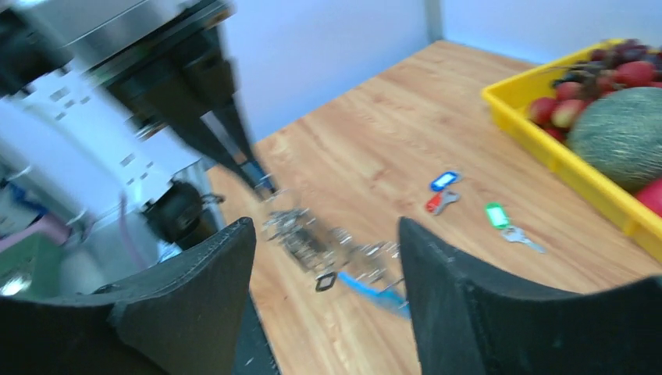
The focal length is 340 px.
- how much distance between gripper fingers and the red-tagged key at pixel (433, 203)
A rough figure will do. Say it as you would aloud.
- forty centimetres
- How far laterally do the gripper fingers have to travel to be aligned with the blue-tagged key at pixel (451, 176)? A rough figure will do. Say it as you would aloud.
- right by twenty centimetres
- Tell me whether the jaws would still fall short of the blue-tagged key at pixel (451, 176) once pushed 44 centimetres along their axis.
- no
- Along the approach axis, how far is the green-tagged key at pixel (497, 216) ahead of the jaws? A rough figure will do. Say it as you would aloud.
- eighteen centimetres
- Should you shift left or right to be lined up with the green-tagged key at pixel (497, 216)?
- right
